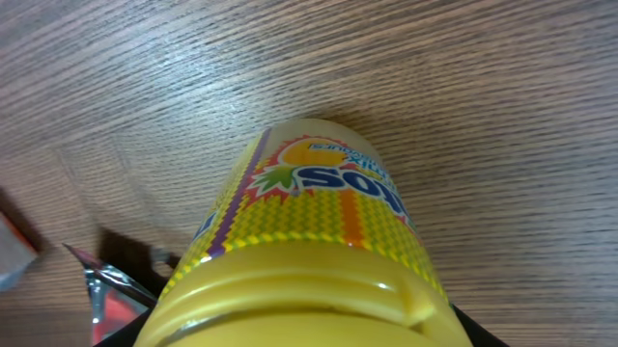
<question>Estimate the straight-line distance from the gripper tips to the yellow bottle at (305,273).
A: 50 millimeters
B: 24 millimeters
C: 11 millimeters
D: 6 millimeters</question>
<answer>A: 50 millimeters</answer>
